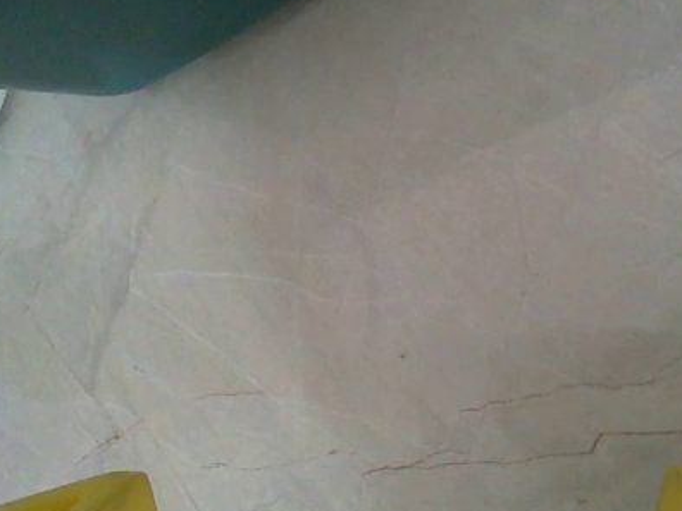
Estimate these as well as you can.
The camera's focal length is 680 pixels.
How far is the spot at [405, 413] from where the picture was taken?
Estimated at 132 mm.
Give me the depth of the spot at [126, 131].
It's about 186 mm away.
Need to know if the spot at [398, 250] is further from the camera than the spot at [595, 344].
Yes.
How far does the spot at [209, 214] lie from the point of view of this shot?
Estimated at 166 mm.
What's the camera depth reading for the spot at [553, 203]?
It's roughly 111 mm from the lens.
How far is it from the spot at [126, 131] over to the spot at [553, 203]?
Approximately 122 mm.
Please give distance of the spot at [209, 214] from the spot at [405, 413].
Straight line: 69 mm.
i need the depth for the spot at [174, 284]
It's roughly 175 mm from the lens.
